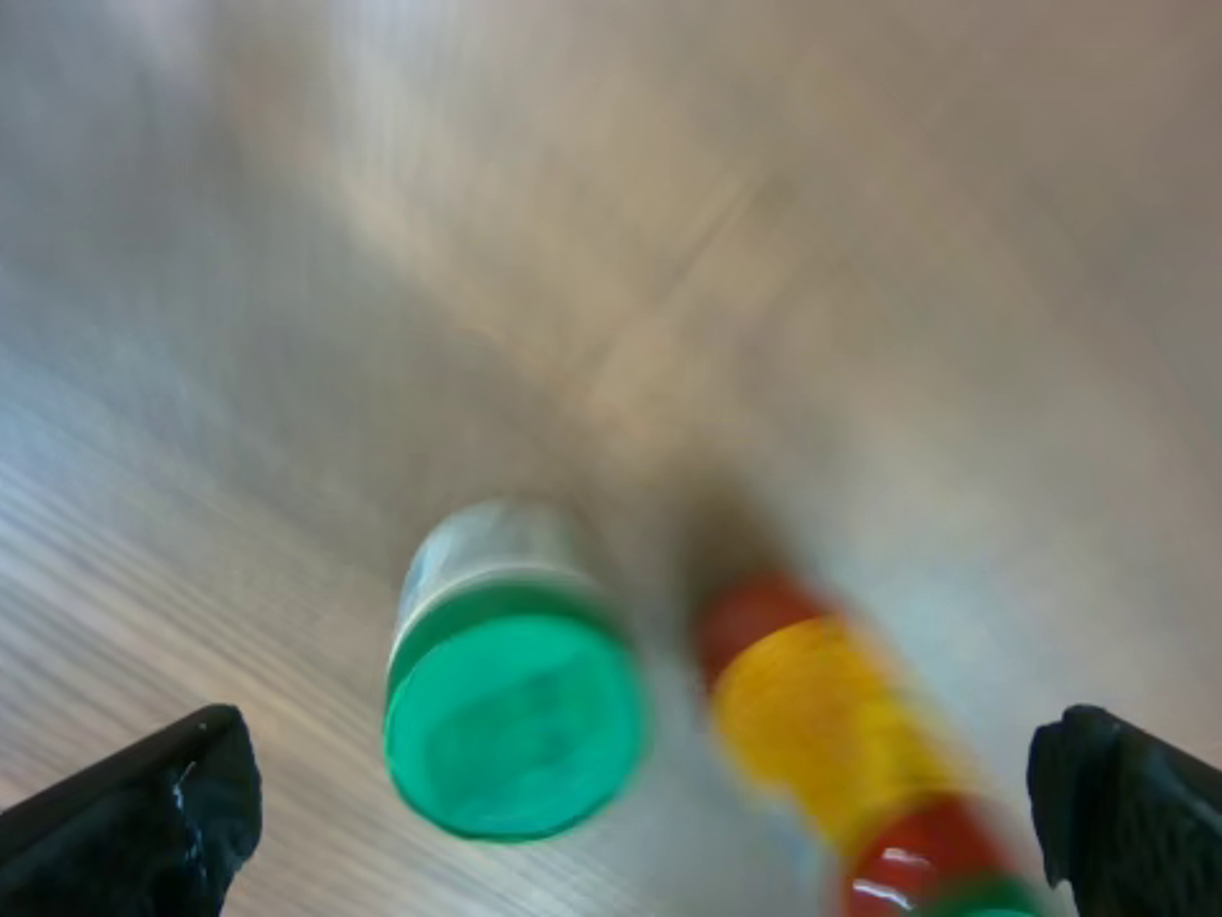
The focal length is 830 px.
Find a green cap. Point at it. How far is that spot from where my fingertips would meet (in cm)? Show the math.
Where the fingertips would meet: pixel (648, 753), depth ≈ 9.5 cm
Green cap: pixel (515, 704), depth ≈ 20.9 cm
Forward = object depth - fingertip depth = 20.9 - 9.5 = 11.4 cm
Right of the fingertips ≈ -3.5 cm
Down from the fingertips ≈ 2.8 cm
Straight-line distance = √(forward² + right² + down²) = √(11.4² + (-3.5)² + 2.8²) = 12.2 cm
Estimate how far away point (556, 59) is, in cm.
25.3
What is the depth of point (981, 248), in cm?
29.9
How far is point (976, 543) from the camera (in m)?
0.329
